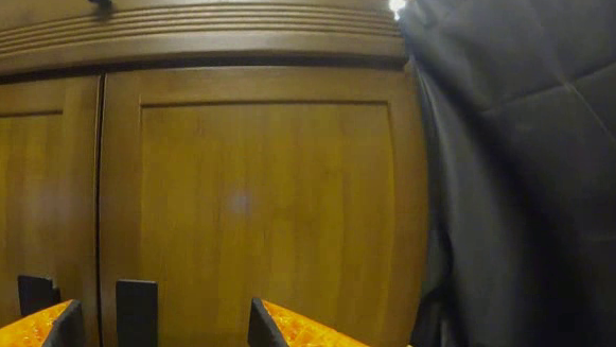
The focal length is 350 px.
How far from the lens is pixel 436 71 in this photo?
1015mm

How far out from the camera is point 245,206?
0.977ft

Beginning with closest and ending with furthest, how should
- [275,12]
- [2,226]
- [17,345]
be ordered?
[17,345] → [2,226] → [275,12]

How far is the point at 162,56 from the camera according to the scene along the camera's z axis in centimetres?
27.9

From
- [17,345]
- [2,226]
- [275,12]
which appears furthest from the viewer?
[275,12]

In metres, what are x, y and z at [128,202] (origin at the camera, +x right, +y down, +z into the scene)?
(-0.153, 0.030, 0.265)

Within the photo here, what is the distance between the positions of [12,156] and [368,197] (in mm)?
348

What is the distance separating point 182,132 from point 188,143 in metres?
0.01

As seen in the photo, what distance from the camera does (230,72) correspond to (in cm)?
30.2

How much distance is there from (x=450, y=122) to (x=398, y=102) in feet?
2.35

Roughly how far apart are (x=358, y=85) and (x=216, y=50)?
148 mm

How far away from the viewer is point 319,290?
1.021ft

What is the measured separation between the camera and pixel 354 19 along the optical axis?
350 millimetres

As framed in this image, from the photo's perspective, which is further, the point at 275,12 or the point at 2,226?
the point at 275,12

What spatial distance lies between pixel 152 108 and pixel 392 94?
24.5 cm

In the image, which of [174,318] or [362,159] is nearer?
[174,318]

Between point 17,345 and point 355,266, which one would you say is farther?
point 355,266

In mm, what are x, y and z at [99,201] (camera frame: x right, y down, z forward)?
(-179, 30, 257)

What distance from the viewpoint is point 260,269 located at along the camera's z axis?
29.7cm

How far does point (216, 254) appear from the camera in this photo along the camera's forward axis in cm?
28.6

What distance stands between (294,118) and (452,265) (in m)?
0.78

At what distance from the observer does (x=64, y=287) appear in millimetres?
235

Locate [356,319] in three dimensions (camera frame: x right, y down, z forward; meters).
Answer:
(0.062, 0.162, 0.320)
